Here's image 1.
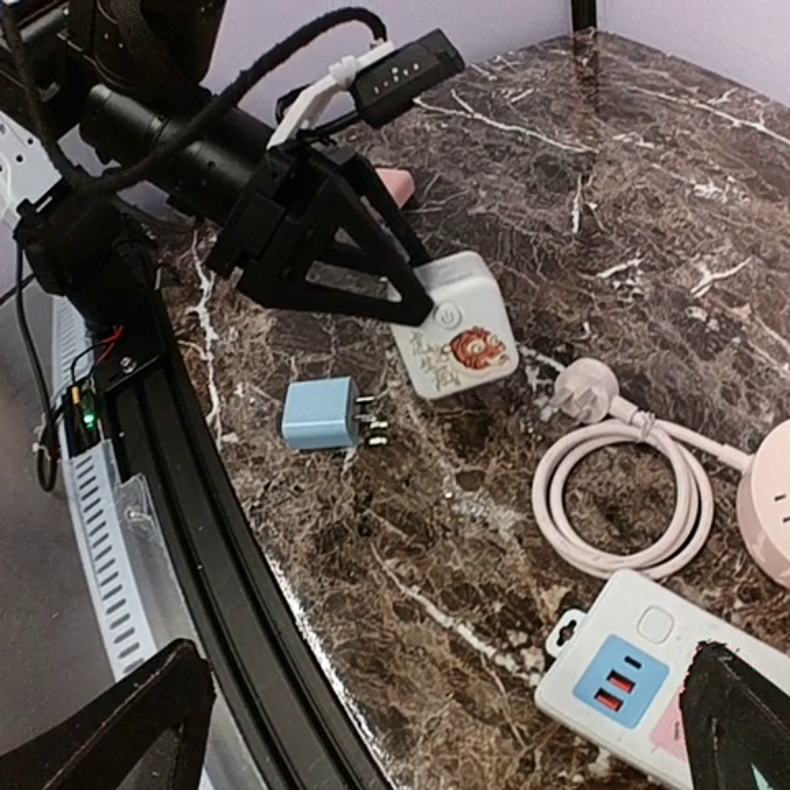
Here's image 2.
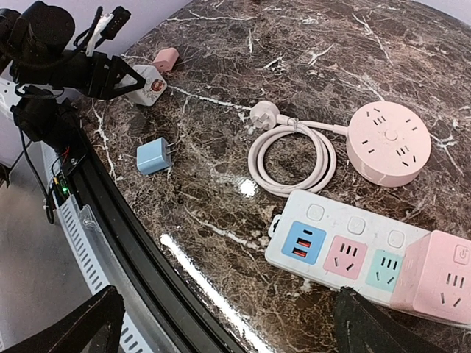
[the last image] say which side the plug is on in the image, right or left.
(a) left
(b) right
(a)

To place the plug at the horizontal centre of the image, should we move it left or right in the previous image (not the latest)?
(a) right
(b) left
(b)

